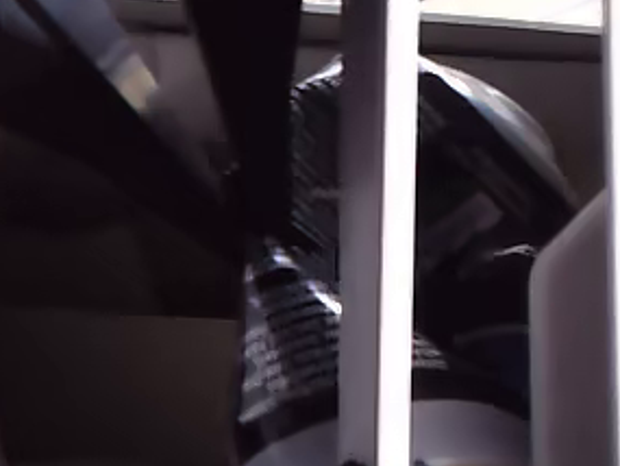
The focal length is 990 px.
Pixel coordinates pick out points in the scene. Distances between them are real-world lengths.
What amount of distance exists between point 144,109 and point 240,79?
0.062 feet

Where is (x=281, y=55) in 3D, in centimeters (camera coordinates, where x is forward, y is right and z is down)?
(14.5, -0.4, -2.6)

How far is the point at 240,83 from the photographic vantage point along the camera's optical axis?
14.7 centimetres

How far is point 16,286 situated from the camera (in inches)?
12.74

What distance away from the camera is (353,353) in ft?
0.408

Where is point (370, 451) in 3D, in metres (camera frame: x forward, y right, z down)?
(0.121, 0.008, 0.027)

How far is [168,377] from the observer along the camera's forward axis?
0.330m

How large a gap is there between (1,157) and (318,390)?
20.3cm

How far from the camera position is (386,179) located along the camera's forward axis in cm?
11.9

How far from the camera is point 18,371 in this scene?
0.314 m

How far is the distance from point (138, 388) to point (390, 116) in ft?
0.745

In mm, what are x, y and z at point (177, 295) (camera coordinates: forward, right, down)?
(343, -46, 21)

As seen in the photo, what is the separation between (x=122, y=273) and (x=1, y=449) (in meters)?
0.068

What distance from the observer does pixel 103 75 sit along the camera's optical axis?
14.6 cm

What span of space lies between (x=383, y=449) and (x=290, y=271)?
0.054 meters

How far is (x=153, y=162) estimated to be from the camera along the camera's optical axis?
0.158 metres

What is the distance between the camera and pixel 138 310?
340 millimetres
